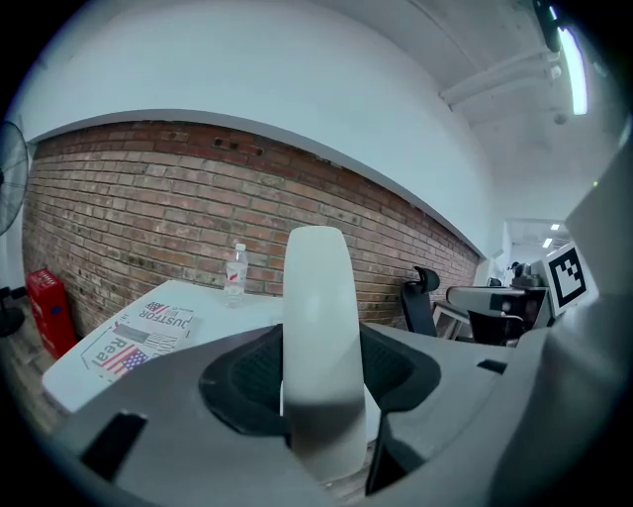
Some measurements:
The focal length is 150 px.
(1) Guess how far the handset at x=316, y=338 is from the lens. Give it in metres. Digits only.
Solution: 0.075
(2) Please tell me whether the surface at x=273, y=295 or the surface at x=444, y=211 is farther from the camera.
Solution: surface at x=444, y=211
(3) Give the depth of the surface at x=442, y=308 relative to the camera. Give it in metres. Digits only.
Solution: 1.138
